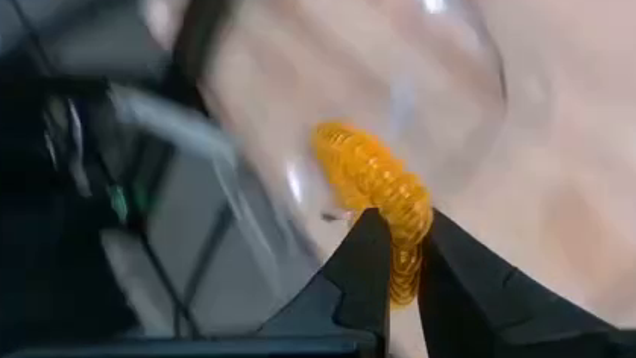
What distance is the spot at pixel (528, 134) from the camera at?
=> Roughly 34.8 centimeters
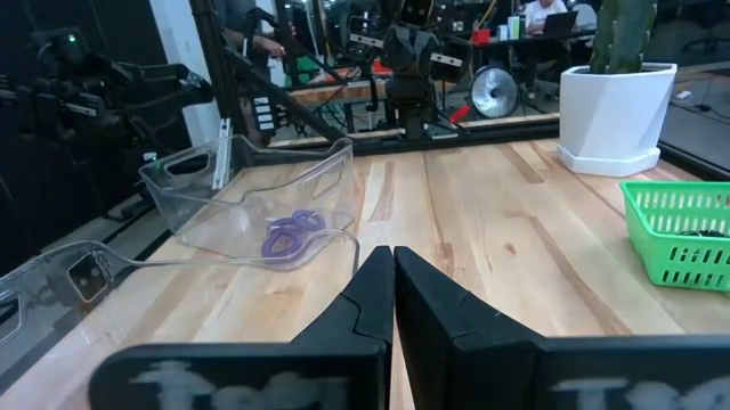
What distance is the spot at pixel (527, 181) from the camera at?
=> Roughly 54.6 centimeters
